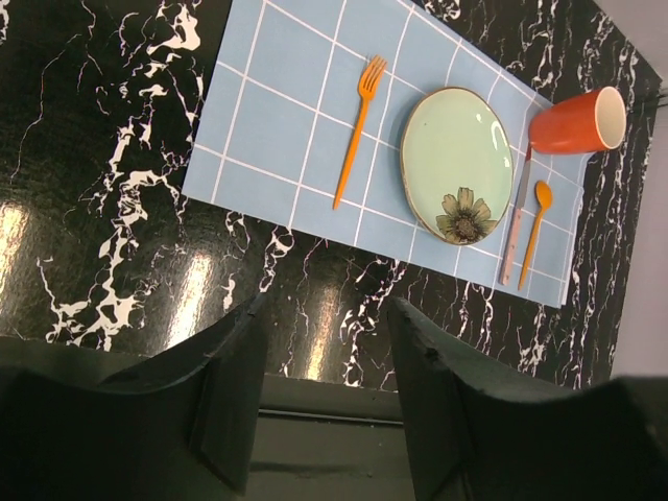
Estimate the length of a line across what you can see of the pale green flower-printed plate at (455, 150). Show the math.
Actual size ≈ 19.7 cm
Edges: (452, 87), (462, 245)
Size in the image = sqrt((462 - 452)^2 + (245 - 87)^2) = 158 px
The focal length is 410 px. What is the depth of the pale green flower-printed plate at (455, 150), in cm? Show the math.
Distance = focal length * actual size / size in the image = 410 * 19.7 / 158 = 51.1 cm
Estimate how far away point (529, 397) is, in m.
0.06
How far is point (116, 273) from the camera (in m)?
0.34
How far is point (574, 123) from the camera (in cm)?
54.7
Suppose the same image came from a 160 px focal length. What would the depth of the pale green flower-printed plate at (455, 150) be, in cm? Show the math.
Distance = focal length * actual size / size in the image = 160 * 19.7 / 158 = 19.9 cm
